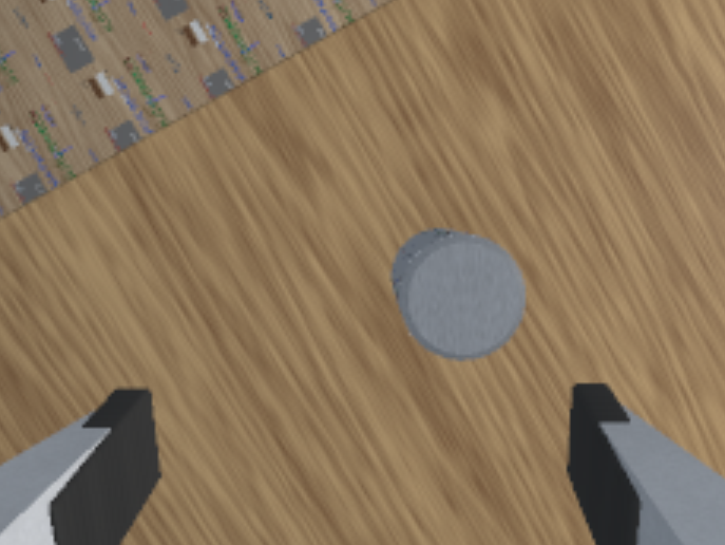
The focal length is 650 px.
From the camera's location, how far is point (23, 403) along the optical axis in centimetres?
46.5

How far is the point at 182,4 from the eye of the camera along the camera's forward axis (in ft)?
3.521

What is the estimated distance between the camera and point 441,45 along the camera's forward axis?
439 mm

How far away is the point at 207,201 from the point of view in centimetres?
45.1

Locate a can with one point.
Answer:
[457,293]

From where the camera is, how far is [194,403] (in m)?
0.464

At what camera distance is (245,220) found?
45.2cm

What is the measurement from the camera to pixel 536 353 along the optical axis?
0.459m
